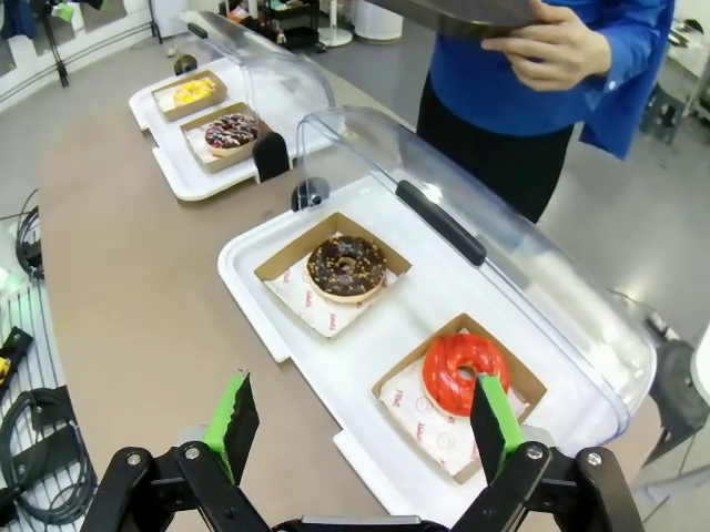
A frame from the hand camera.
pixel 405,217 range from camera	55.9 cm
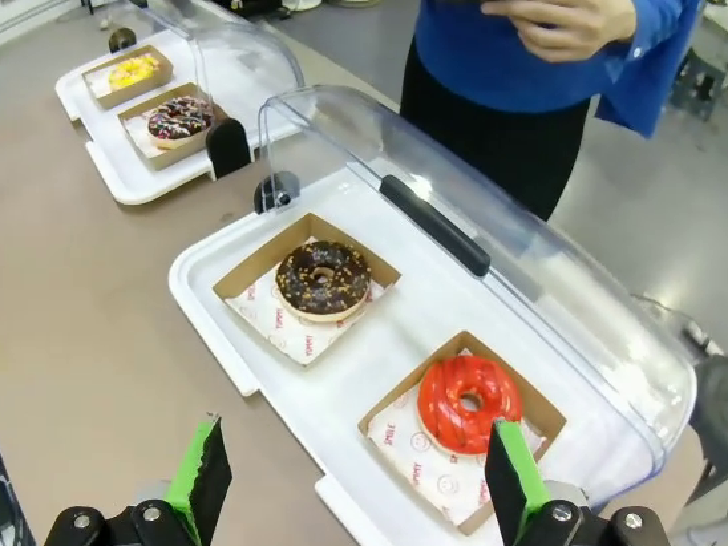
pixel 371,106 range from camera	41.8 cm
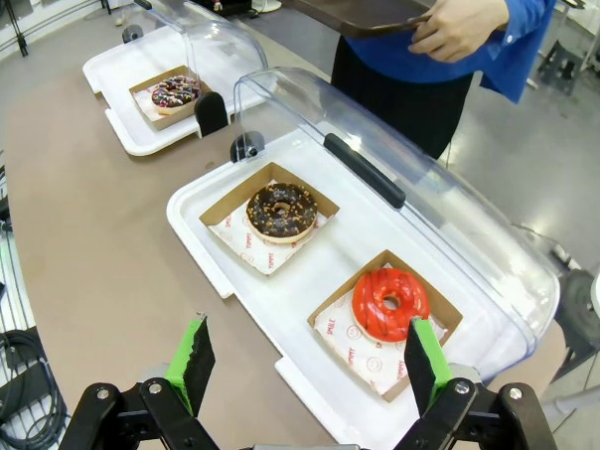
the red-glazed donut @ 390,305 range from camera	41.0 cm
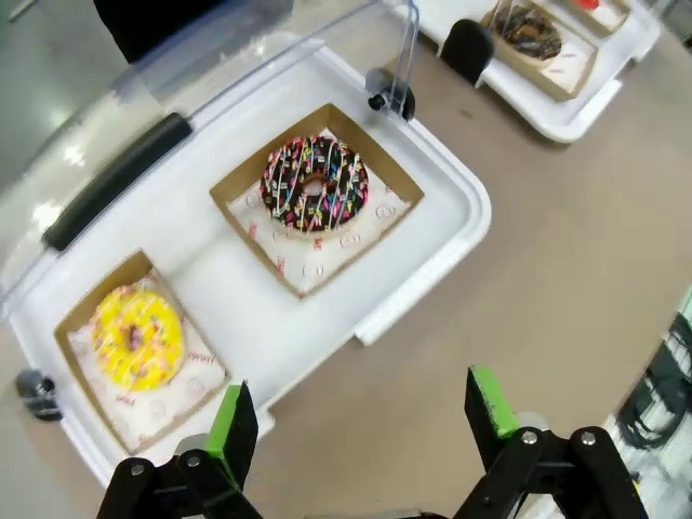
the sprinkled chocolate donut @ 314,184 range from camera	33.2 cm
